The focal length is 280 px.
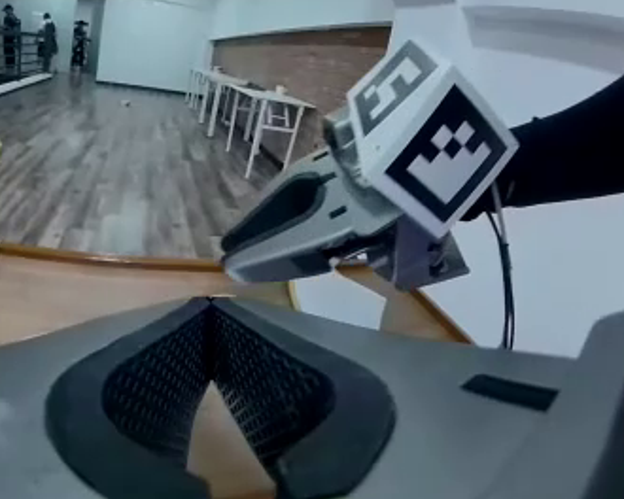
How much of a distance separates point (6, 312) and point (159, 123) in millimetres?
3622

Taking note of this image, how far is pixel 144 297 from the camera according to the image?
0.309 m

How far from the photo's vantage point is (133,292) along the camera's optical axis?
30.7cm

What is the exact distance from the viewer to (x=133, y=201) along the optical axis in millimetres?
1530

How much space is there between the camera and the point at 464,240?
1.466m

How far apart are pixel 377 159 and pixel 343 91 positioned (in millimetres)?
2217

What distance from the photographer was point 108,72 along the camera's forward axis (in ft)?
11.911

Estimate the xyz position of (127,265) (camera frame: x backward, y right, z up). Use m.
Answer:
(-0.326, -0.230, -0.033)

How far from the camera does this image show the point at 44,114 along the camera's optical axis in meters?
2.049

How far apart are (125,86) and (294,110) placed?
4083mm

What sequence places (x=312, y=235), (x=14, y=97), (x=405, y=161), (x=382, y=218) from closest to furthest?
(x=405, y=161) → (x=382, y=218) → (x=312, y=235) → (x=14, y=97)

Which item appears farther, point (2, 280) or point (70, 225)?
point (70, 225)

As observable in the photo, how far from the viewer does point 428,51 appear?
4.94 inches

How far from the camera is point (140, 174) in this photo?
5.963ft

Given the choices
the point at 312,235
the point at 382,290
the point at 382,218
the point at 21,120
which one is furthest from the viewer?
the point at 21,120

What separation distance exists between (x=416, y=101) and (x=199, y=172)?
235.5 cm

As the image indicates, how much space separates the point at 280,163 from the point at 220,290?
2.651m

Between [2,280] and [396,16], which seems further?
[396,16]

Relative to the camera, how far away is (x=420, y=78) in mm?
122

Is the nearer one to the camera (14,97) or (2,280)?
(2,280)

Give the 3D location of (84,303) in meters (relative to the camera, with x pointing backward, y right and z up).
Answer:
(-0.262, -0.242, -0.078)

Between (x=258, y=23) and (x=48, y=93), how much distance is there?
11.455 feet

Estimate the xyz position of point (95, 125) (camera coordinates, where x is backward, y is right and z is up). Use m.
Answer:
(-2.276, -2.289, 1.254)
